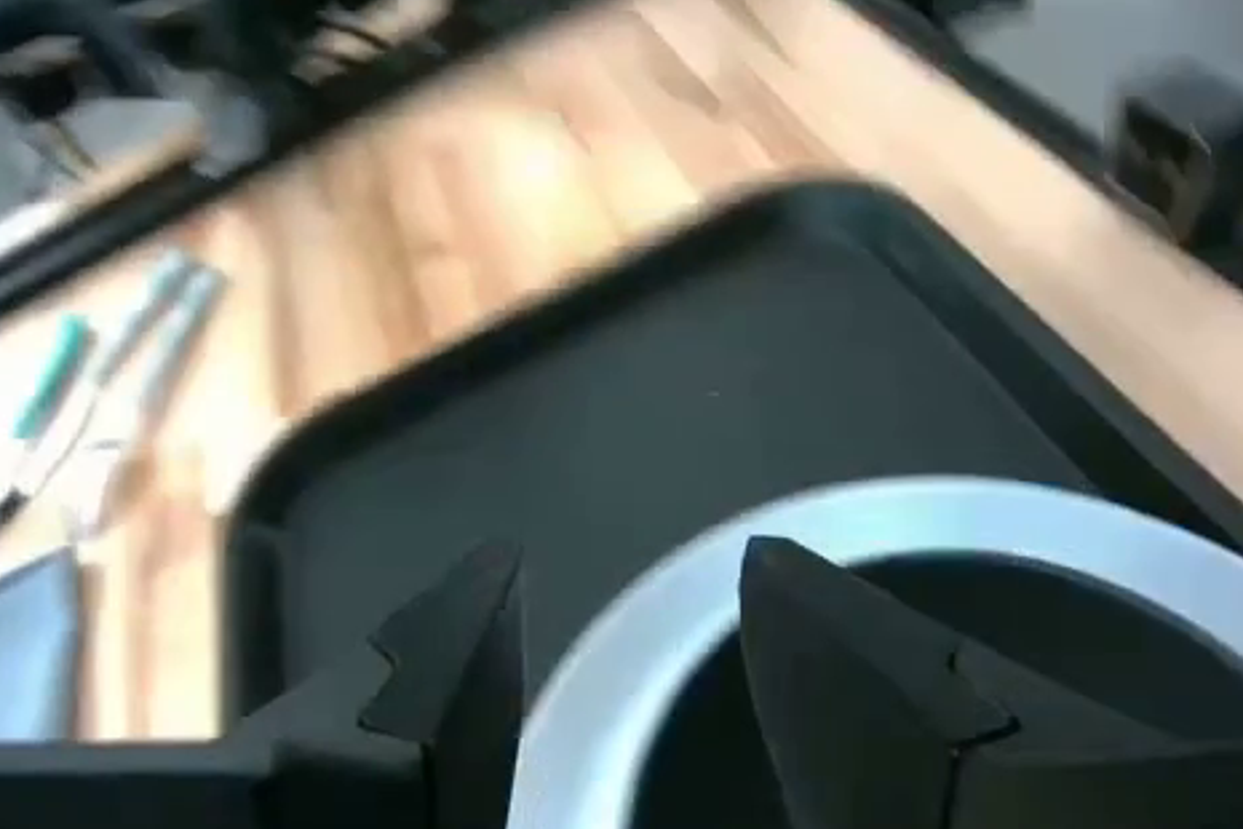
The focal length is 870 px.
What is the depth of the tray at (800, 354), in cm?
42.4
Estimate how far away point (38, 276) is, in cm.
76.0
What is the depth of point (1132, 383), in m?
0.35
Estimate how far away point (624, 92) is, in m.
0.64
